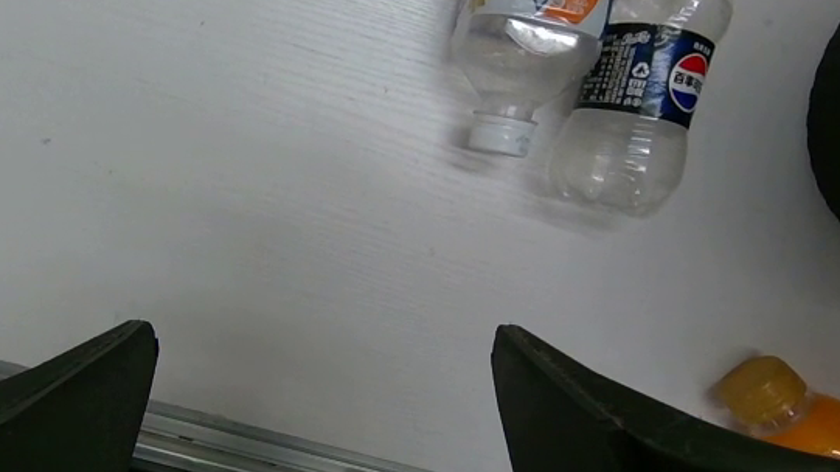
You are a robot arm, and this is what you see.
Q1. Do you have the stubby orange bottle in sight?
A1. Yep.

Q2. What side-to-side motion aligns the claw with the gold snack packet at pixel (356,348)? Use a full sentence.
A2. I can't spot any gold snack packet.

